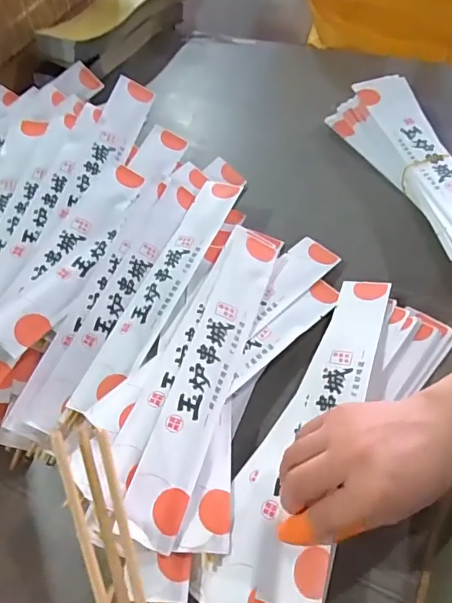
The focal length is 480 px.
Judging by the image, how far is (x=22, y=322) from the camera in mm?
421

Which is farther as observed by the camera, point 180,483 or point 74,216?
point 74,216

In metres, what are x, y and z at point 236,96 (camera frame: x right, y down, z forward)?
(0.016, -0.317, 0.740)

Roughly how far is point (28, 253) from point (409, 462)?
14.54 inches

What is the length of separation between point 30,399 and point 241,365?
0.578 ft

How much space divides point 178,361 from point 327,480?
149mm

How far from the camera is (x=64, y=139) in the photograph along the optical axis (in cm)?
51.0

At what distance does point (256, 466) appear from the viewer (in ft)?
1.222

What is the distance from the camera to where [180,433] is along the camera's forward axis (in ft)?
1.189

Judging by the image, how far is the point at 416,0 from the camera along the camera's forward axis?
73.2cm

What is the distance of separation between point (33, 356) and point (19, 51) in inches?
19.11

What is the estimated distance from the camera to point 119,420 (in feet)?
1.203

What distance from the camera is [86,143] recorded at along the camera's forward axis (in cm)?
51.5

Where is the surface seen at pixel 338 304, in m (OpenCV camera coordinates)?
(0.105, 0.003, 0.448)

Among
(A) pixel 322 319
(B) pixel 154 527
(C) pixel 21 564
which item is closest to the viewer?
(B) pixel 154 527

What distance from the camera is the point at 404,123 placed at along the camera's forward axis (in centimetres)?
52.3

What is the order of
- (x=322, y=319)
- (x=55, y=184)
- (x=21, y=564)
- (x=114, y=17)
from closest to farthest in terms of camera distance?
(x=21, y=564), (x=322, y=319), (x=55, y=184), (x=114, y=17)

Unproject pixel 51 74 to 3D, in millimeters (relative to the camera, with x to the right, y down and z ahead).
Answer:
(-255, -332, 702)

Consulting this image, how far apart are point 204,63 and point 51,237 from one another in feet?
1.434

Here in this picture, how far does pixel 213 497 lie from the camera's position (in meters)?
0.355

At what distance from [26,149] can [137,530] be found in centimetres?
39.6

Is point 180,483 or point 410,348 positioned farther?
point 410,348

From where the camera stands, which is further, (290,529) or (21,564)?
(21,564)
